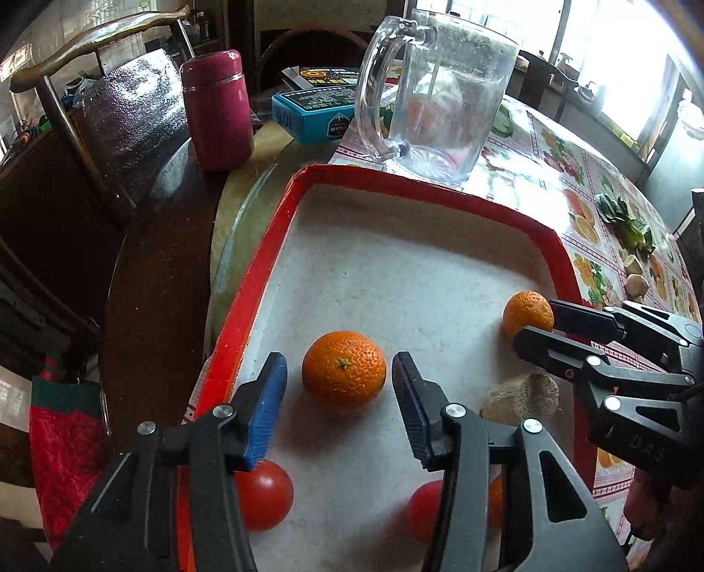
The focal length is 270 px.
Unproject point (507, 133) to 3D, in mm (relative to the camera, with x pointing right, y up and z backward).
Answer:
(230, 211, -271)

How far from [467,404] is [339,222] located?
0.447ft

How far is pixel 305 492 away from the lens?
0.097 meters

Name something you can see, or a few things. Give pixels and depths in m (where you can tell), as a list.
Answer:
- maroon flask [218, 110]: 0.206 m
- blue box [313, 115]: 0.217 m
- red-rimmed tray [247, 317]: 0.123 m
- beige chunk [524, 396]: 0.100 m
- glass mug [440, 101]

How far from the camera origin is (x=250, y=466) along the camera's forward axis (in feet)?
0.203

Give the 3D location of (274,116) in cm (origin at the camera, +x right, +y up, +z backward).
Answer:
(-7.5, 20.0, -26.3)

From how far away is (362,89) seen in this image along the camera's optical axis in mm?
129

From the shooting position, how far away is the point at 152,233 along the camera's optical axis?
0.707 feet

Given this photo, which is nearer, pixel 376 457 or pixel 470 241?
pixel 376 457

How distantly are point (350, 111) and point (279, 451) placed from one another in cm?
28.4

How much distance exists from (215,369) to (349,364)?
5.5 centimetres

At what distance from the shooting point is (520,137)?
27.1 centimetres

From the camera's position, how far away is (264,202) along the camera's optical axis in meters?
0.198

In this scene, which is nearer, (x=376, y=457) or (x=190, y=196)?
(x=376, y=457)

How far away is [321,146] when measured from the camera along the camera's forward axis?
24.3 centimetres

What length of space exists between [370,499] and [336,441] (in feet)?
0.113

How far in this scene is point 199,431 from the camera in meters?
0.064

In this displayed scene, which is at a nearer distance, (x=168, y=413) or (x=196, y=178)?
(x=168, y=413)
